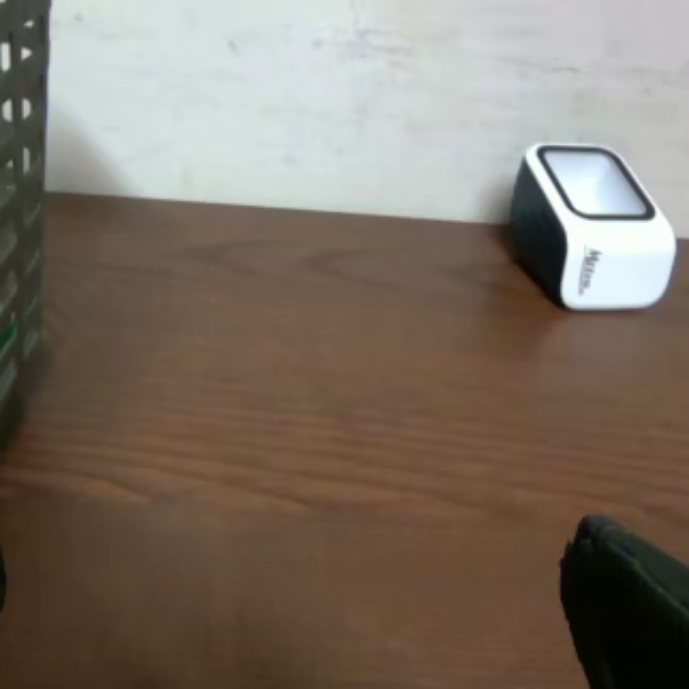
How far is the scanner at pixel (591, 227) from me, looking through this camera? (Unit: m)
It's 0.482 m away.

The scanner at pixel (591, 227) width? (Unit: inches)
Around 4.8 in across.

